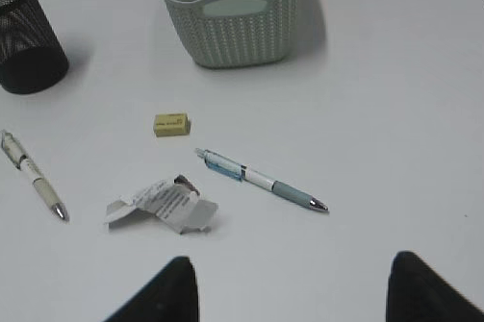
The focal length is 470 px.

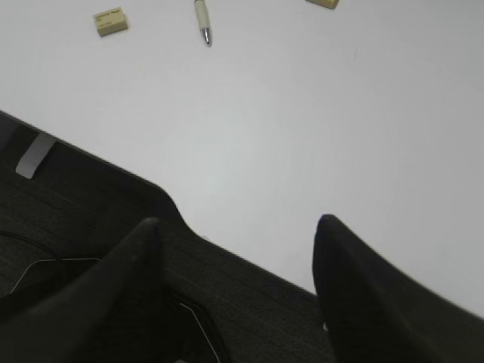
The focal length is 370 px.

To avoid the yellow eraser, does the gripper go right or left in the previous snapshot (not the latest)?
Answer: right
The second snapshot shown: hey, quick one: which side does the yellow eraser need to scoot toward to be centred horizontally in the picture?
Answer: right
